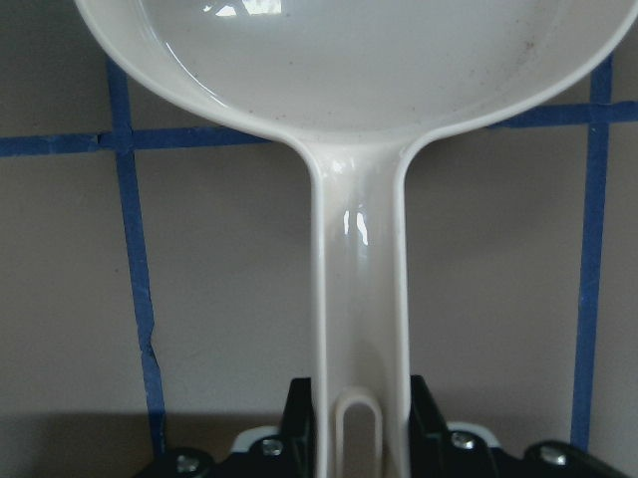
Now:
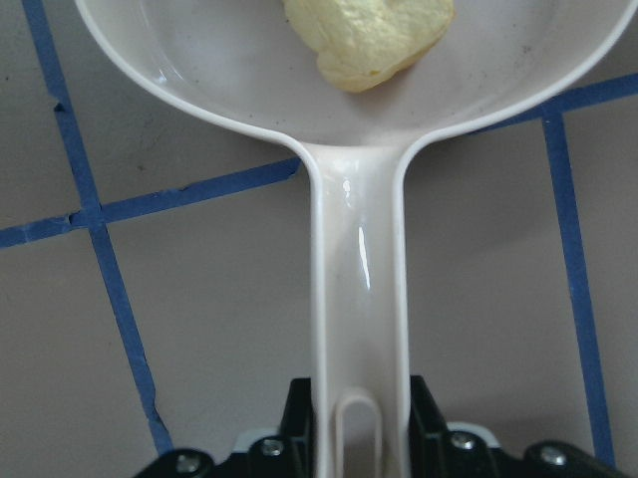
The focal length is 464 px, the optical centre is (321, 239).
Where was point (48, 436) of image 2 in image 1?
[38, 351]
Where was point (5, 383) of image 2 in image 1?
[4, 292]
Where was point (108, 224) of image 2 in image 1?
[135, 150]
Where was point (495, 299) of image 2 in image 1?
[505, 295]
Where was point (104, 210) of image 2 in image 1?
[134, 136]
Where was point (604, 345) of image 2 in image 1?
[600, 358]
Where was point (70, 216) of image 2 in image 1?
[99, 135]
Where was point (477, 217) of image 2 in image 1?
[504, 211]
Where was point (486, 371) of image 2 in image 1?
[482, 363]
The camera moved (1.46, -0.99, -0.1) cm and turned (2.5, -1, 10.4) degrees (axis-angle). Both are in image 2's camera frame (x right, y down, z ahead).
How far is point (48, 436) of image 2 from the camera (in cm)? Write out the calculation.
In image 1: (38, 351)
Lens distortion: small
Corrected for the turn = (38, 351) rotated by (-2.5, 1, -10.4) degrees = (72, 420)
Disparity in x = 72 - 48 = 24 px
Pixels from centre = 72 - 321 = -249 px
Depth = (focal length · move right - pixels from centre · move ahead) / disparity = (464 · 1.46 - (-249) · (-0.1)) / 24 = (677.44 - 24.9) / 24 = 652.54 / 24 = 27.2 cm
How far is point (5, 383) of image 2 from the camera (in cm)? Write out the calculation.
In image 1: (4, 292)
Lens distortion: small
Corrected for the turn = (4, 292) rotated by (-2.5, 1, -10.4) degrees = (30, 367)
Disparity in x = 30 - 5 = 25 px
Pixels from centre = 30 - 321 = -291 px
Depth = (focal length · move right - pixels from centre · move ahead) / disparity = (464 · 1.46 - (-291) · (-0.1)) / 25 = (677.44 - 29.1) / 25 = 648.34 / 25 = 25.9 cm
